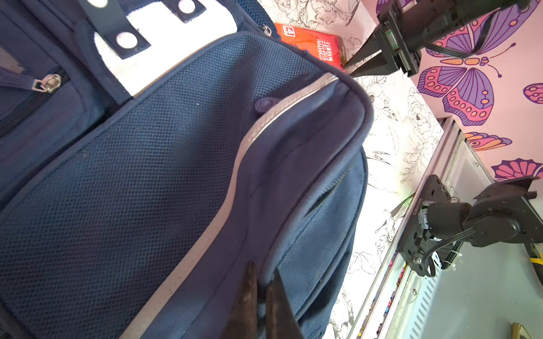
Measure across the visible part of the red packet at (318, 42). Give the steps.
Actual span ≈ 14.7 cm
Edge pixels: (277, 23), (344, 55)
Apparent span = √((344 − 277)² + (55 − 23)²) = 74 px
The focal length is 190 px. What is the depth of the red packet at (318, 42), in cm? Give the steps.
Depth = focal length × actual span ÷ apparent span = 190 × 14.7 ÷ 74 = 37.7 cm
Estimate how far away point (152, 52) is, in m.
0.148
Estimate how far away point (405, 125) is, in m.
0.425
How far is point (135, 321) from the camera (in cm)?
12.2
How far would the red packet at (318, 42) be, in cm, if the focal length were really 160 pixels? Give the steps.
Depth = focal length × actual span ÷ apparent span = 160 × 14.7 ÷ 74 = 31.8 cm
